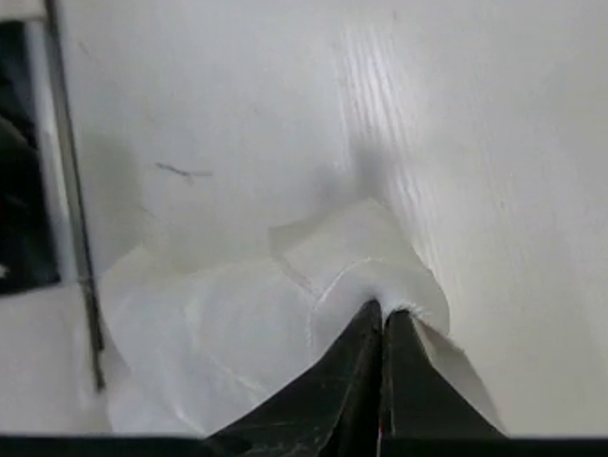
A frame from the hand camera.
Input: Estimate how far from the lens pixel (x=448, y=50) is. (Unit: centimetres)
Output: Around 51.7 centimeters.
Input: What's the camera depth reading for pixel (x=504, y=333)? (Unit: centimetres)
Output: Around 47.7 centimeters.
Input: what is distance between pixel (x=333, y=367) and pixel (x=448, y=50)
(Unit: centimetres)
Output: Around 45.2 centimeters.
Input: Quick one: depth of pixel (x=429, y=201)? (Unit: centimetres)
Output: Around 49.9 centimeters.
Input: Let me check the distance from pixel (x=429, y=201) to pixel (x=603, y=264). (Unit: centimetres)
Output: Around 13.4 centimeters.
